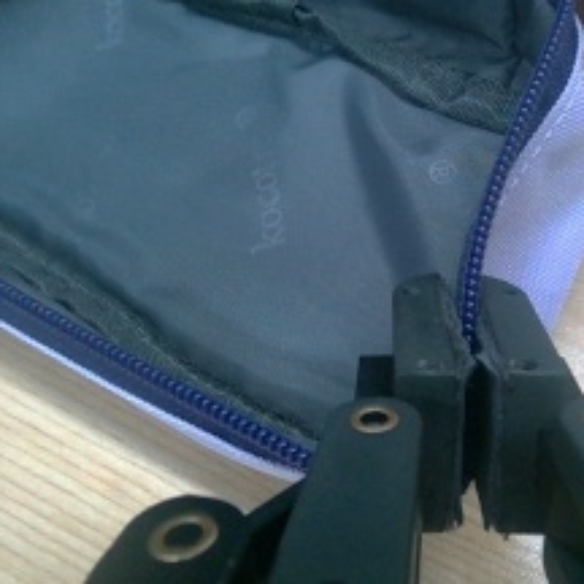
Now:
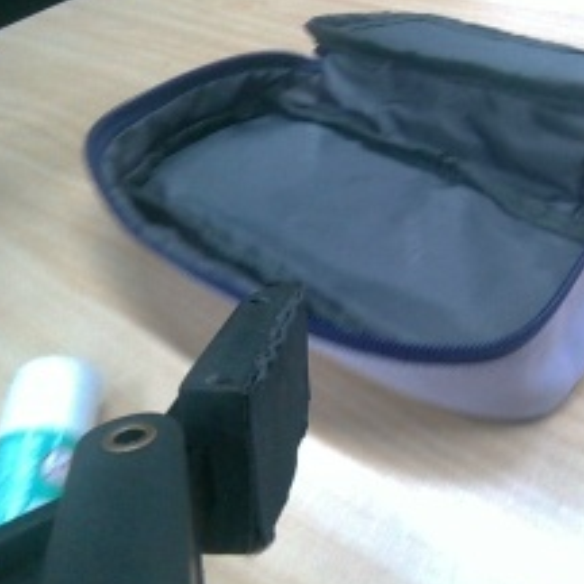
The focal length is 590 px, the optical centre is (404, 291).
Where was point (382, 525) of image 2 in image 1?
out of view
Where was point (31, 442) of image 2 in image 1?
out of view
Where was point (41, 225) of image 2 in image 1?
out of view
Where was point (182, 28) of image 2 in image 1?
out of view
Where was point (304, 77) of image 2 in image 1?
out of view
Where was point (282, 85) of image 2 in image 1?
out of view
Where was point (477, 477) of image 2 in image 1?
out of view
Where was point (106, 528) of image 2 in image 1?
on the gripper
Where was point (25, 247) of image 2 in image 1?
out of view
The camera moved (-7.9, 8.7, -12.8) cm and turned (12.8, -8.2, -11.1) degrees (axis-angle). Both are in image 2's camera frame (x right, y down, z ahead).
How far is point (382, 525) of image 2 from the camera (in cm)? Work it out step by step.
Match in image 1: out of view, so can't triangulate
Depth by eye ≈ 16.2 cm
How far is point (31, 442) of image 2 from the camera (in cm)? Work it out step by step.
Match in image 1: out of view, so can't triangulate
Depth by eye ≈ 16.4 cm
